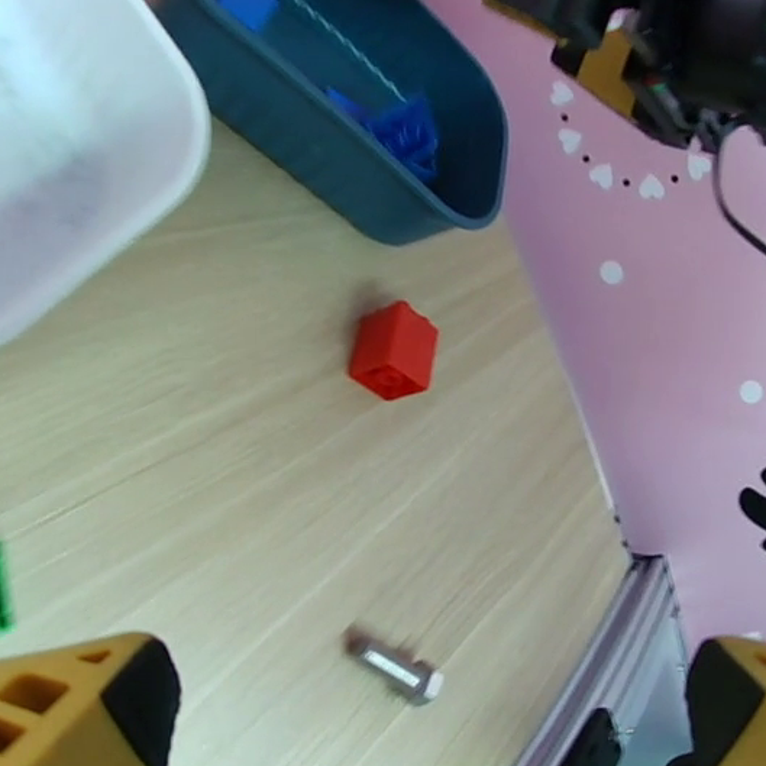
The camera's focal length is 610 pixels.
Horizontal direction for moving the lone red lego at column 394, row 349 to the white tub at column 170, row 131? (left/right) left
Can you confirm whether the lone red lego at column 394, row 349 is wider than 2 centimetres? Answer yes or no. yes
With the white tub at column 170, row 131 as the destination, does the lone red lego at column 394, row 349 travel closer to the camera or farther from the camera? closer
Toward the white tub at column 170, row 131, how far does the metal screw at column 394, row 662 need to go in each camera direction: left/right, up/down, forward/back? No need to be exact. 8 centimetres to the left; 24 centimetres up; 8 centimetres back
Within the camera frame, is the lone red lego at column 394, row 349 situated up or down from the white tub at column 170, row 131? down
